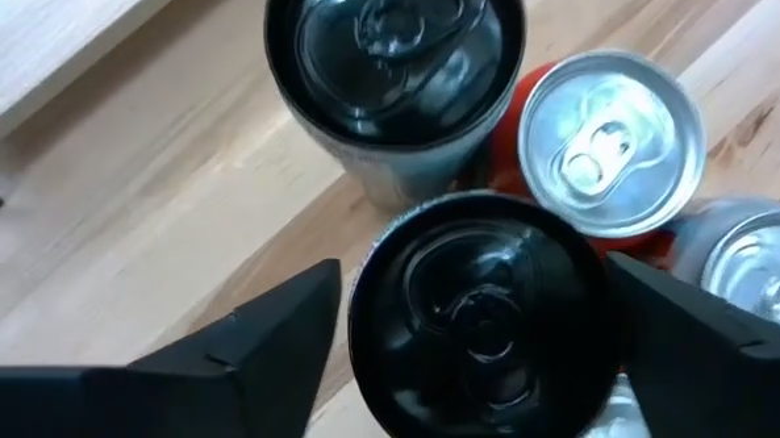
<question>Is the Diet Coke can at 609,153 less than 0.93 inches from the gripper's fingertips? Yes or no?</question>
<answer>no</answer>
<question>Which way is the canned beverage at 396,38 from the hand, and how far along each of the hand's axes, in inches?</question>
<answer>left: 0.6, up: 2.3, back: 0.1</answer>
